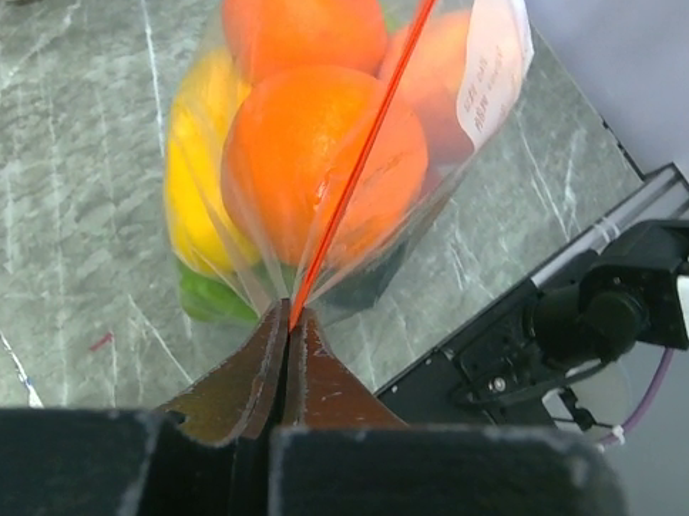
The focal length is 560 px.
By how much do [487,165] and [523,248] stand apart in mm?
84

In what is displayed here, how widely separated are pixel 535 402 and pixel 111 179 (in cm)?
37.1

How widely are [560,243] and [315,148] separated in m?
0.43

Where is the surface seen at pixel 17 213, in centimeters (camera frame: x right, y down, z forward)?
(-21.2, -2.9, 35.0)

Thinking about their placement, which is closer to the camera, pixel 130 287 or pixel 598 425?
pixel 130 287

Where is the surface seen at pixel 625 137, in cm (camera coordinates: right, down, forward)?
(32.4, -14.0, 65.4)

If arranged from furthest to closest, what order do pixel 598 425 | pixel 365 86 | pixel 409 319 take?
pixel 598 425 → pixel 409 319 → pixel 365 86

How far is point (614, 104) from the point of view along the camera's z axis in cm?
65.1

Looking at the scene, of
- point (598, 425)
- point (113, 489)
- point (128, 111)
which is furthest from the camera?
point (598, 425)

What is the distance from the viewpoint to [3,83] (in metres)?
0.37

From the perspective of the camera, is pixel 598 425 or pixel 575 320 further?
pixel 598 425

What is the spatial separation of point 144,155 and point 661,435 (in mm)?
505

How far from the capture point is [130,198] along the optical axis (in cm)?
38.3

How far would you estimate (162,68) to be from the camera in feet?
1.39

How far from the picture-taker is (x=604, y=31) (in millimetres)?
624

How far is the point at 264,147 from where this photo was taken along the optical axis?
17.0 cm

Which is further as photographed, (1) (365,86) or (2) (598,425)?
(2) (598,425)

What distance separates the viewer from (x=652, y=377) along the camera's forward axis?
1.752 ft

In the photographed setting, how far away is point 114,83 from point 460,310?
324 mm

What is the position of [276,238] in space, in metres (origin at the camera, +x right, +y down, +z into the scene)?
(-0.020, -0.006, 0.162)

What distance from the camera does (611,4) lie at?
1.985 feet

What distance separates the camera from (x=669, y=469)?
0.51 meters

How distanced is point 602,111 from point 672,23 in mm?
115
